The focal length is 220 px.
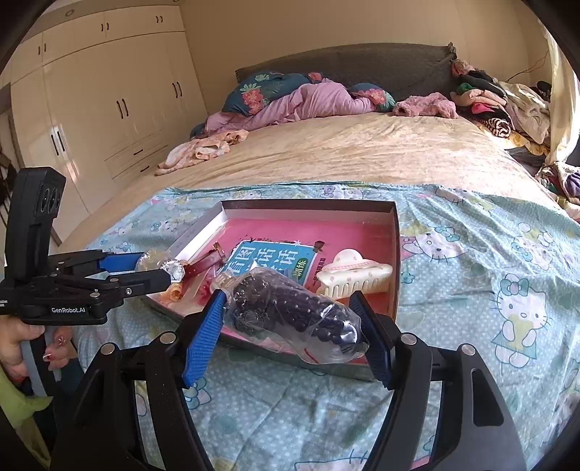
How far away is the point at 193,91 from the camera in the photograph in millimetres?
2224

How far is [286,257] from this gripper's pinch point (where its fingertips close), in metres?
0.15

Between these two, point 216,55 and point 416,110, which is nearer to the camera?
point 416,110

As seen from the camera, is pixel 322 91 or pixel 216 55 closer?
pixel 322 91

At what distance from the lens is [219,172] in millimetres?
688

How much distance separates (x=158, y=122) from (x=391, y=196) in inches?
101.49

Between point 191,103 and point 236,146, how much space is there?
6.549 feet

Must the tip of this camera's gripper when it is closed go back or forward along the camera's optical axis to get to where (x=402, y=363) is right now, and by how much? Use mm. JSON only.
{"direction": "back", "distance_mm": 67}

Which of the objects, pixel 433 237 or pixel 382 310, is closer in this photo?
pixel 382 310

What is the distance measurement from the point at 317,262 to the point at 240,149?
81.6 centimetres

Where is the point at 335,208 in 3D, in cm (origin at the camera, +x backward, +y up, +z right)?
(-31.7, 4.3, 6.9)

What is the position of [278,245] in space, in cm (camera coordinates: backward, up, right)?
(-30.7, -1.0, -1.2)

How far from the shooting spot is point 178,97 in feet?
6.75

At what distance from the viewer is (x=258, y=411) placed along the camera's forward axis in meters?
0.15

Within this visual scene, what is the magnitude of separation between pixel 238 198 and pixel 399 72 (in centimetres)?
177.8

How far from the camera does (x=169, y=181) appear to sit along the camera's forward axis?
81.2 centimetres

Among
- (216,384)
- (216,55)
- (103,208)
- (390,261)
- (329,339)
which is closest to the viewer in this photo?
(329,339)

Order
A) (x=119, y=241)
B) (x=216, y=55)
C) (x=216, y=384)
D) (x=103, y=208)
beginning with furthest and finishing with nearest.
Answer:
1. (x=216, y=55)
2. (x=103, y=208)
3. (x=119, y=241)
4. (x=216, y=384)

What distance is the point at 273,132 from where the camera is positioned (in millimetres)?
1146

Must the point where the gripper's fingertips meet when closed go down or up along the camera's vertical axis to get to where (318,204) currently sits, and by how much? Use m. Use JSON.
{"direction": "up", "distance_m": 0.086}

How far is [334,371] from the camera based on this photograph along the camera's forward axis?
5.92 inches

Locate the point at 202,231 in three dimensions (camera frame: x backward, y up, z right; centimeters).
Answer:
(-35.7, 1.1, -14.4)

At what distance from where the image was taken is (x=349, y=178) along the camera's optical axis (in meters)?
0.45

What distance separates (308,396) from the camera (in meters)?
0.15

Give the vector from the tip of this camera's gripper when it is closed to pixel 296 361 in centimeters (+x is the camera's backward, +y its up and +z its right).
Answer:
(-3.1, -6.3, 0.6)

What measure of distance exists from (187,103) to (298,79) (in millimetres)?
1701

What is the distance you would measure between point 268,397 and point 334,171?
1.529 ft
